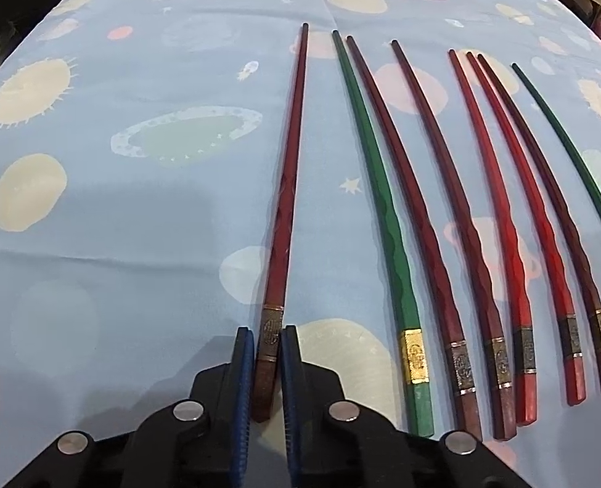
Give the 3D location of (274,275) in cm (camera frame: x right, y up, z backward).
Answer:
(-1.0, -1.2, -14.0)

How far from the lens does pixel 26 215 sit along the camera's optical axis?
0.464 ft

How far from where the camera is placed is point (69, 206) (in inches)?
5.77

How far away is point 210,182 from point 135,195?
33 millimetres

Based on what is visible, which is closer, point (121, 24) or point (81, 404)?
point (81, 404)

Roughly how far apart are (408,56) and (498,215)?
12.7 cm

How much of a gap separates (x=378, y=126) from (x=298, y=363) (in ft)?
0.446

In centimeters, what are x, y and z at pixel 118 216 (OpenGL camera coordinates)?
(-7.6, 1.2, -14.6)

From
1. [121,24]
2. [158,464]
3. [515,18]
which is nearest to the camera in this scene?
[158,464]

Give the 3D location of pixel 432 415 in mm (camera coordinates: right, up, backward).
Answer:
(48, -60, -119)

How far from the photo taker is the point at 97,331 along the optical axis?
0.122 metres

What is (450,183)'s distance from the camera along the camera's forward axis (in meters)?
0.170

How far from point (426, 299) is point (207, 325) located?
84 mm

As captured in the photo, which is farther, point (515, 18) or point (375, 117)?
point (515, 18)

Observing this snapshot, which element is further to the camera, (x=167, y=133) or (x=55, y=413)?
(x=167, y=133)

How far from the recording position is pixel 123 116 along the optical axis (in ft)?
0.577

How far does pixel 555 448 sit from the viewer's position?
0.371ft

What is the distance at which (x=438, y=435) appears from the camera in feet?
0.381

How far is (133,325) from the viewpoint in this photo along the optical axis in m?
0.125

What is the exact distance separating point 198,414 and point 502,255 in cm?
14.4

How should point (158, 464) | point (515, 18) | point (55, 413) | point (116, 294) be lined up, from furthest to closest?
1. point (515, 18)
2. point (116, 294)
3. point (55, 413)
4. point (158, 464)

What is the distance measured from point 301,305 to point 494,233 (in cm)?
9.7

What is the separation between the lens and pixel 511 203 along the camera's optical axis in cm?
17.1
